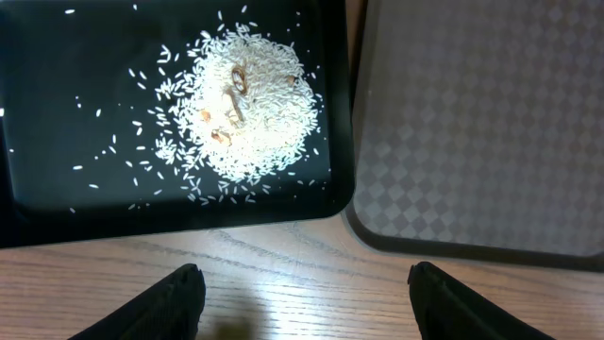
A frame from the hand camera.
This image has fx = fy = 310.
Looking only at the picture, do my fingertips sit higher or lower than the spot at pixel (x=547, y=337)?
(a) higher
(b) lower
a
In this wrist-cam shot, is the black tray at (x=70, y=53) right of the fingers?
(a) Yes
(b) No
b
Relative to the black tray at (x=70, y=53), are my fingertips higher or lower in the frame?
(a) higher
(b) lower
b
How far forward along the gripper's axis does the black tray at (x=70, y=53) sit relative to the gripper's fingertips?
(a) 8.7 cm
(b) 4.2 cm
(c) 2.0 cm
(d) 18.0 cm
d
